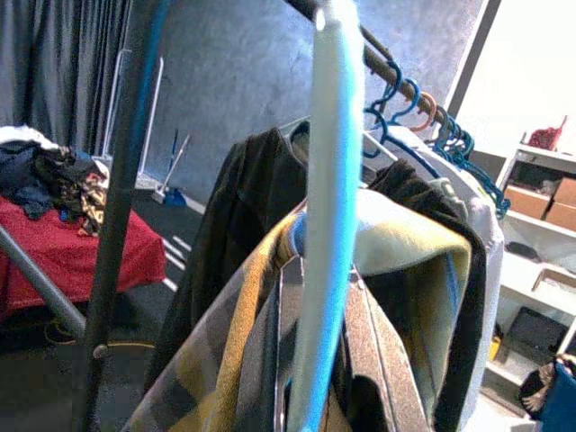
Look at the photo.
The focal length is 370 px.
Q: Need depth of point (260, 291) from the camera. (in meters) Digits only.
A: 0.097
Q: Need depth of the clothes rail at (382, 68) from the camera. (in meters) Digits only.
A: 0.416
Q: Need depth of point (428, 326) from the camera. (in meters) Digits only.
A: 0.128
Q: Need depth of point (281, 226) from the camera. (in meters) Digits only.
A: 0.115
